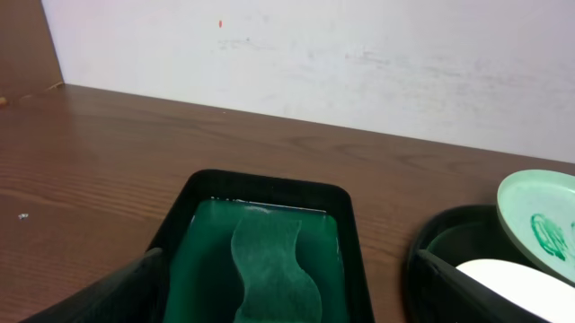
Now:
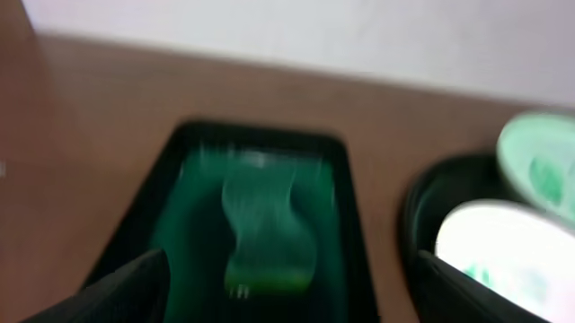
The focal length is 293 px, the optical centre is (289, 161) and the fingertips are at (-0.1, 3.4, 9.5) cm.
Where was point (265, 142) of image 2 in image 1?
[273, 193]
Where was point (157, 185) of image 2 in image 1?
[170, 233]
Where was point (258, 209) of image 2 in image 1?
[265, 257]
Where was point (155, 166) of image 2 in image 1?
[170, 215]
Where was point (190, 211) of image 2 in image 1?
[200, 261]
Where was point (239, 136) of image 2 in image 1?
[249, 187]
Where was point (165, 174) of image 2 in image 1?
[179, 222]
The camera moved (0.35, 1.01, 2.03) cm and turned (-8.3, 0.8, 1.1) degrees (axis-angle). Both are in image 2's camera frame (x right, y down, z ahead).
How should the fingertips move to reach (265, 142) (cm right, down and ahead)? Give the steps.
Match in image 1: (273, 193)
Lens distortion: small
Without the rotation = (273, 193) rotated by (8.3, -0.8, -1.1) degrees = (269, 151)
Parallax in y = 151 - 142 = 9 px, too small to triangulate
Depth ~ 34.9 cm
Right of the camera = (x - centre x) * depth / focal length = (265 - 289) * 34.9 / 293 = -2.9 cm
Down from the camera = (y - centre y) * depth / focal length = (142 - 161) * 34.9 / 293 = -2.3 cm
Offset = (right, down, depth) - fingertips = (-2.9, -2.3, 34.9) - (-0.1, 3.4, 9.5) = (-2.8, -5.7, 25.4) cm
Between the fingers? no
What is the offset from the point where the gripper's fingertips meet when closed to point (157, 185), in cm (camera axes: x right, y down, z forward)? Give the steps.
Match in image 1: (170, 233)
Lens distortion: small
Without the rotation = (170, 233) rotated by (8.3, -0.8, -1.1) degrees = (169, 192)
Parallax in x = 169 - 157 = 12 px
Pixels from centre = 169 - 289 = -120 px
Depth = (focal length * move right - pixels from centre * move ahead) / parallax = (293 * 0.35 - (-120) * 2.03) / 12 = (102.55 - (-243.6)) / 12 = 346.15 / 12 = 28.8 cm
Right of the camera = (x - centre x) * depth / focal length = (157 - 289) * 28.8 / 293 = -13.0 cm
Down from the camera = (y - centre y) * depth / focal length = (185 - 161) * 28.8 / 293 = 2.4 cm
Offset = (right, down, depth) - fingertips = (-13.0, 2.4, 28.8) - (-0.1, 3.4, 9.5) = (-12.9, -1.0, 19.3) cm
Between the fingers? no
